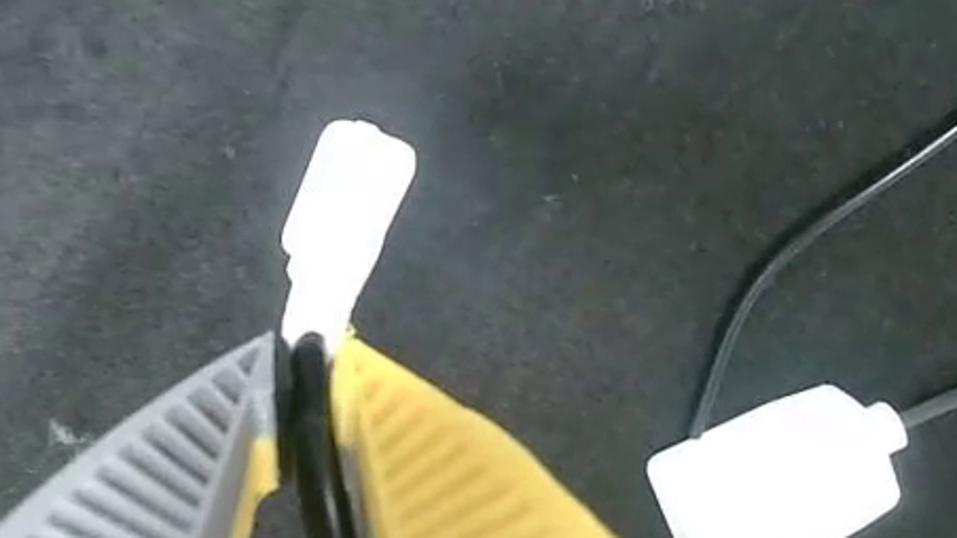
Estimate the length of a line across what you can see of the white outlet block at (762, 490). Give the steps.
Actual size ≈ 5.9 cm
Edges: (672, 532), (905, 426)
Apparent size = √((905 - 672)² + (532 - 426)²) = 256 px
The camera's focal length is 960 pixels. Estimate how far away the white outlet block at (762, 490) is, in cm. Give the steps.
Distance = focal length · actual size / apparent size = 960 · 5.9 / 256 = 22.1 cm
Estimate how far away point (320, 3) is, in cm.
18.9
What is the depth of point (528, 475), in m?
0.105
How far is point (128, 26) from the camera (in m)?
0.189
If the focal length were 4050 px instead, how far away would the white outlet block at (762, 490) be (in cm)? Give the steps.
Distance = focal length · actual size / apparent size = 4050 · 5.9 / 256 = 93.3 cm
